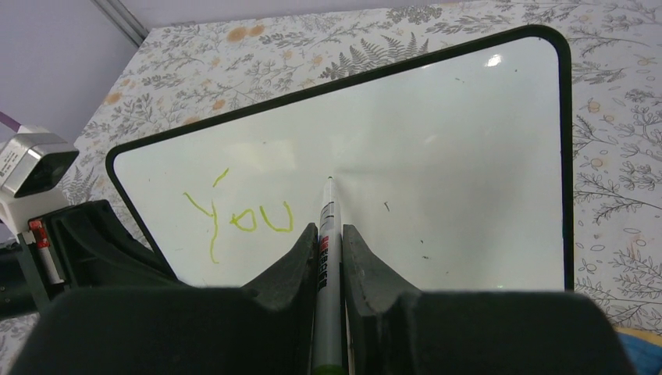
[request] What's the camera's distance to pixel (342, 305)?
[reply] 9.9 centimeters.
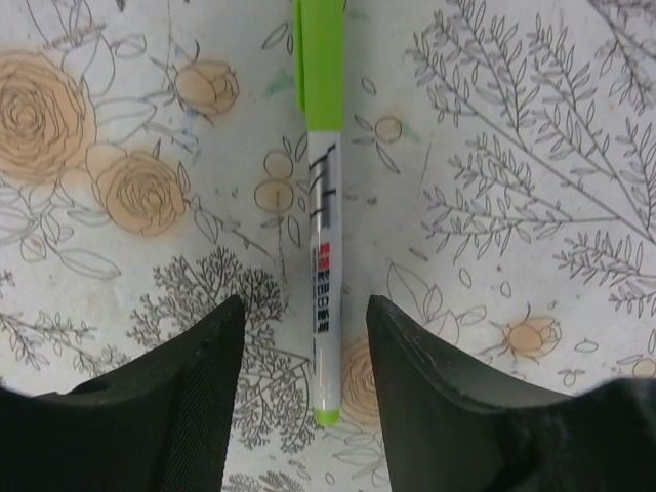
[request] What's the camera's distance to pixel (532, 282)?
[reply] 15.6 centimeters.
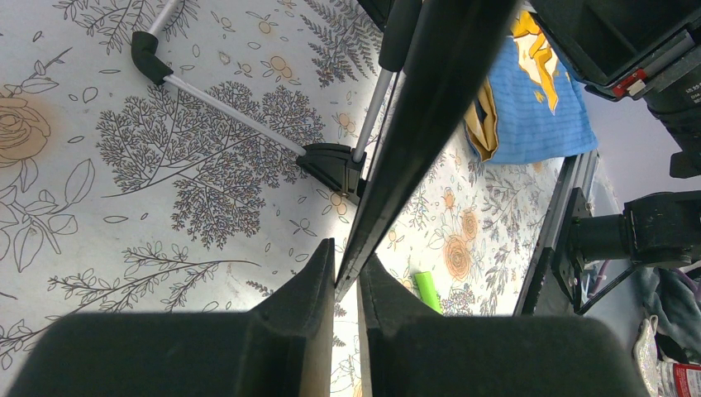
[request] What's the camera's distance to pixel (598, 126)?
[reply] 70.7 centimeters.
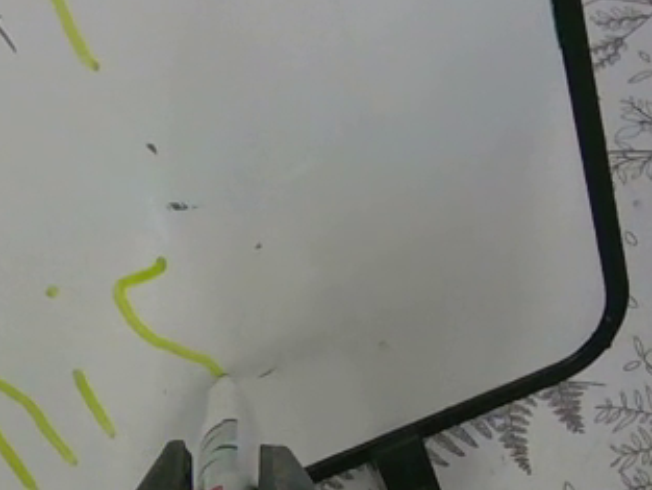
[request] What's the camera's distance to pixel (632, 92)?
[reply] 31.6 centimeters.
